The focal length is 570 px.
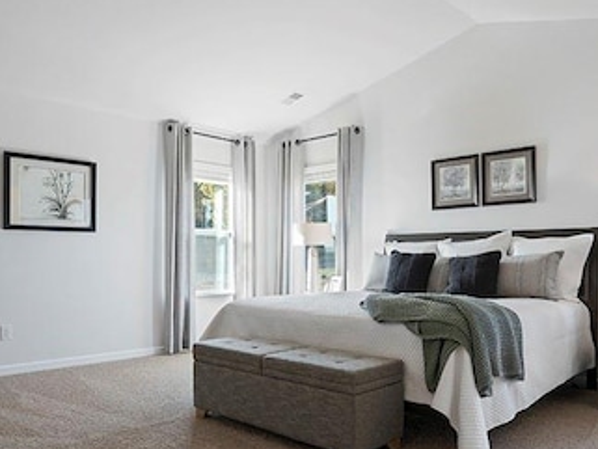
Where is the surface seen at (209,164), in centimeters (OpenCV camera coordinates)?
(-104, -68, 672)

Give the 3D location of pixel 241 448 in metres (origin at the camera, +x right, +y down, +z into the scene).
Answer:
(-0.31, 1.22, 3.02)

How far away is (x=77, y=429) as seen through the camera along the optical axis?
3.36m

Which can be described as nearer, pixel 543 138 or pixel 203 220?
pixel 543 138

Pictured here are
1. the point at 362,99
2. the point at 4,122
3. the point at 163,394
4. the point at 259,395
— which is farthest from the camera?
the point at 362,99

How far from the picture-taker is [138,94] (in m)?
5.54

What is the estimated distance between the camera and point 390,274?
4.79 m

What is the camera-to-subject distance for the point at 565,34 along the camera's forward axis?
15.8 feet

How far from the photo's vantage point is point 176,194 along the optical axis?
20.0 feet

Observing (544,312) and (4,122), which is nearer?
(544,312)

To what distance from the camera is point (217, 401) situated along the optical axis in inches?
135

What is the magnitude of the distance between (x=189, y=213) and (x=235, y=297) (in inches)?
49.5

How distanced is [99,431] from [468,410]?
213cm

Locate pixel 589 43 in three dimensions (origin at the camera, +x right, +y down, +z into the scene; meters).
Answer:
(2.31, -1.43, 4.68)

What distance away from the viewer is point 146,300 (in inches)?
234

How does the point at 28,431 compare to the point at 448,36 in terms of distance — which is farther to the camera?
the point at 448,36

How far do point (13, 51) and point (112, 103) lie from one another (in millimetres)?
1161

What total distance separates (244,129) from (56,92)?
224 centimetres

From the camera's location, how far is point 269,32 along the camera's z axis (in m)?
4.90

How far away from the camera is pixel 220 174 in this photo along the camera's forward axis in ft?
22.4

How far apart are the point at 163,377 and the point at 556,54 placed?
4.26 metres

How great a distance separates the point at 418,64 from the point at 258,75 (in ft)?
5.18

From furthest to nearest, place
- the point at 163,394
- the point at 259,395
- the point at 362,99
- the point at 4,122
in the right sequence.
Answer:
the point at 362,99 → the point at 4,122 → the point at 163,394 → the point at 259,395
